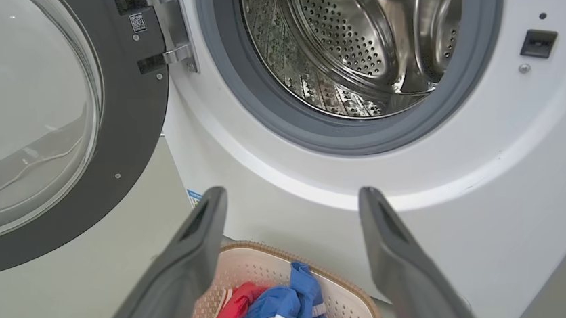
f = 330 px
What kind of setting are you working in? You are in a laundry area, facing the front of a white appliance.
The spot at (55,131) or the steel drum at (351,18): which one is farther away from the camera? The steel drum at (351,18).
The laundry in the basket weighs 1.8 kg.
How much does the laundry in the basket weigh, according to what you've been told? 1.8 kg
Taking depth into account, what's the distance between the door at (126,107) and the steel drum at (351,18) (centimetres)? 50.4 cm.
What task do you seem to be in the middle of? Doing laundry
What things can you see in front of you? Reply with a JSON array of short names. ["washing machine", "open round door", "metal drum", "laundry basket", "red cloth", "blue cloth", "gripper fingers"]
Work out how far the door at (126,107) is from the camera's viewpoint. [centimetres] 44.1 cm.
